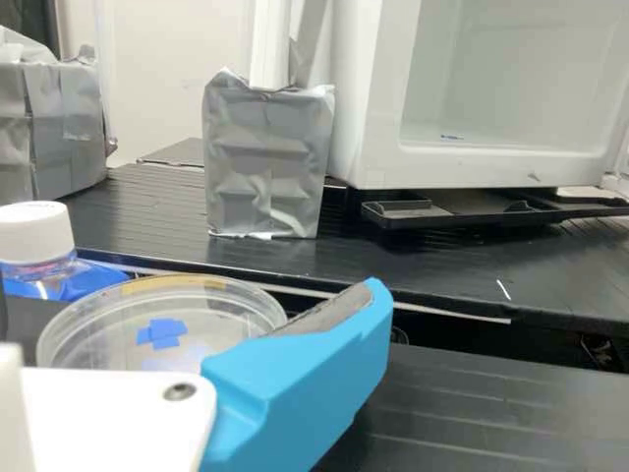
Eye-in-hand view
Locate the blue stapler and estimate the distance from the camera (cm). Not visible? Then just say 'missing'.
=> missing
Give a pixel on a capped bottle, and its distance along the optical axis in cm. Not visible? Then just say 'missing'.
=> (36, 235), 23.4 cm
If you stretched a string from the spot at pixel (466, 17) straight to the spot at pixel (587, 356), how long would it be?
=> About 53.3 cm.
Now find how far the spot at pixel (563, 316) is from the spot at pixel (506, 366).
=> Just about 9.3 cm.
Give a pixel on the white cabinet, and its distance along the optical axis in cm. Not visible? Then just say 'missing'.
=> (373, 109), 33.0 cm
